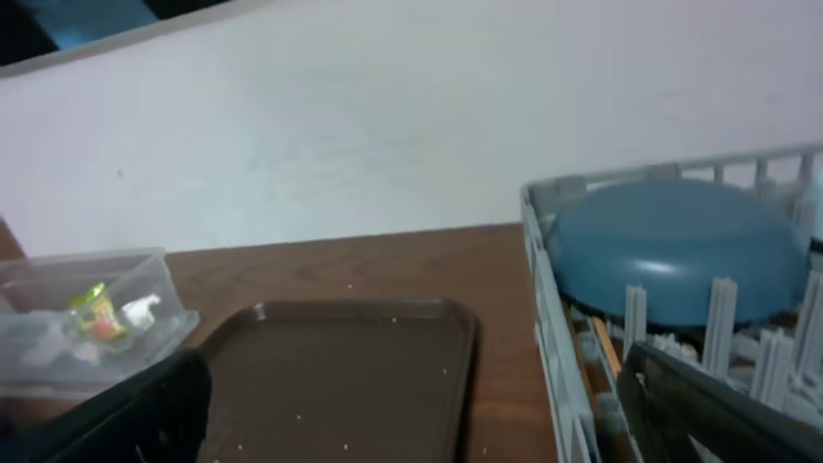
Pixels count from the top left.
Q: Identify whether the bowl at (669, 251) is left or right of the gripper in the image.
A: right
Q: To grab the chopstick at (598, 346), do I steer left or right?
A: right
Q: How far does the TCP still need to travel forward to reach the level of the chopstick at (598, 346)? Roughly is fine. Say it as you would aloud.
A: one hundred ninety-six millimetres
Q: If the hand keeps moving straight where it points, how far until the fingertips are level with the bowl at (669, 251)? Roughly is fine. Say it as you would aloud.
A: one hundred ninety-four millimetres
